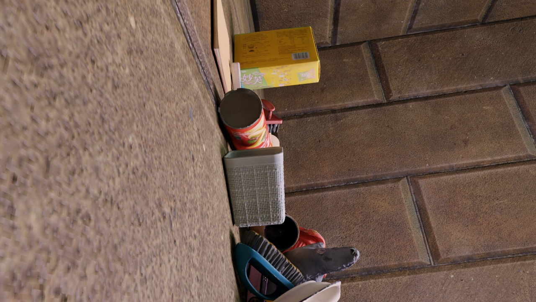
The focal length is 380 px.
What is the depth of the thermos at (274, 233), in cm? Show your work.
Opposite edges: (252, 227), (285, 251)
True span across the view ≈ 7.6 cm
Apparent span = √((285 - 252)² + (251 - 227)²) = 41 px
Distance = focal length × true span / apparent span = 380 × 7.6 / 41 = 70.4 cm
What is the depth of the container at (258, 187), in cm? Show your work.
Opposite edges: (253, 148), (253, 226)
True span across the view ≈ 12.4 cm
Apparent span = 226 - 148 = 78 px
Distance = focal length × true span / apparent span = 380 × 12.4 / 78 = 60.4 cm
